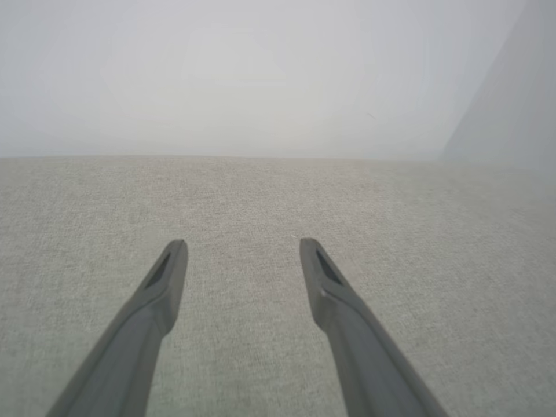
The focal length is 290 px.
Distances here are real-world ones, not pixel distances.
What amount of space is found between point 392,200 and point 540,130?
27.42 inches

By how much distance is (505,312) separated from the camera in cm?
23.6

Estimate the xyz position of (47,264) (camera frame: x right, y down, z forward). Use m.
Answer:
(-0.163, 0.041, 0.184)

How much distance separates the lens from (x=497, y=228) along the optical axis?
0.330 meters

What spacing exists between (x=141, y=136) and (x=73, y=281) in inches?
14.41

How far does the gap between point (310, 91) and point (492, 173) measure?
1.091ft

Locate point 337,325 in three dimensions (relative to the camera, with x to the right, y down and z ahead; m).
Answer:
(0.015, 0.030, 0.075)

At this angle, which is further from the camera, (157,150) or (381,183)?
(157,150)

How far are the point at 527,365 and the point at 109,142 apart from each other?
22.93 inches

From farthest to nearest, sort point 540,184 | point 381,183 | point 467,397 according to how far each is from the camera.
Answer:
1. point 540,184
2. point 381,183
3. point 467,397

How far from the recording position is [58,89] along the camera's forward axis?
39.5 centimetres

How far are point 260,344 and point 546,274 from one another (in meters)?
0.287

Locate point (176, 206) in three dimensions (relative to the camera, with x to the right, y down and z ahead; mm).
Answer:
(-95, -2, 259)

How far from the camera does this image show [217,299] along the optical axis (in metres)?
0.190

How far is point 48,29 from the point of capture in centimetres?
34.8

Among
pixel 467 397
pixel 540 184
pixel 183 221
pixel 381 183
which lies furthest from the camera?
pixel 540 184

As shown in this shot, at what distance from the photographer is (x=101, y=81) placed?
41.0 centimetres

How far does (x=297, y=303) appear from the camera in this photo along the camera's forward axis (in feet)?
0.658

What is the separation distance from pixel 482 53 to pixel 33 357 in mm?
831

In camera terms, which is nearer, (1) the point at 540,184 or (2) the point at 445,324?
(2) the point at 445,324

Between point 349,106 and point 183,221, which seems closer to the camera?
point 183,221

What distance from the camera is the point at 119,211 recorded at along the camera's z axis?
0.241m

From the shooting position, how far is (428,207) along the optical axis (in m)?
0.337
